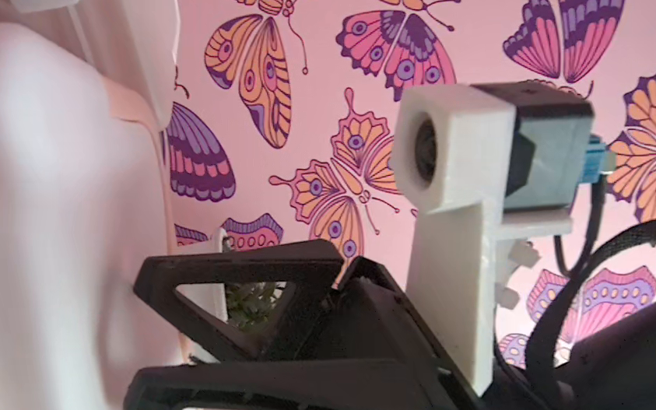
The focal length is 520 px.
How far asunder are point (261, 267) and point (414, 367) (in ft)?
0.22

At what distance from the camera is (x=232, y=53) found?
0.70 meters

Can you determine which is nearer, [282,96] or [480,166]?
[480,166]

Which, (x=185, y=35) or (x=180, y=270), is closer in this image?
(x=180, y=270)

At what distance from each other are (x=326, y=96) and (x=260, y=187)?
14.4cm

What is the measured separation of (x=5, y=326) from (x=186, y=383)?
48mm

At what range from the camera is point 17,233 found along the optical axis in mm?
112

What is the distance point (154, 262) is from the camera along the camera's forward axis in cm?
18.1

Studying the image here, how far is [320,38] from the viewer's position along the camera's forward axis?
71.2 centimetres

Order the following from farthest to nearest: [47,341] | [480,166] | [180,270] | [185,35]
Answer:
[185,35]
[180,270]
[480,166]
[47,341]

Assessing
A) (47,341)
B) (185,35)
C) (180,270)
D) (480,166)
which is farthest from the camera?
(185,35)

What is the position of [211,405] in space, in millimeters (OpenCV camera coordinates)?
(-33, 52, 137)

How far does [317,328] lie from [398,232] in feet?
1.77

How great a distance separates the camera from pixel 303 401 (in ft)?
0.46

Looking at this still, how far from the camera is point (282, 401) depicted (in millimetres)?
142

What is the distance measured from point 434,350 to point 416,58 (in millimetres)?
600

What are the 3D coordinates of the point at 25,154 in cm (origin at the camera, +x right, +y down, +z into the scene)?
(-7.2, -1.1, 11.6)

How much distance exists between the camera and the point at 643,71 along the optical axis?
74.9 centimetres

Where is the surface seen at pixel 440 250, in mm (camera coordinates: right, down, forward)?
(35, 15, 177)

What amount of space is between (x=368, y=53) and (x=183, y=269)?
1.916 feet

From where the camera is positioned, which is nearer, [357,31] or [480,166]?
[480,166]

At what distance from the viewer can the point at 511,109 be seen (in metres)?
0.15

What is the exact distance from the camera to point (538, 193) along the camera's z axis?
6.28 inches
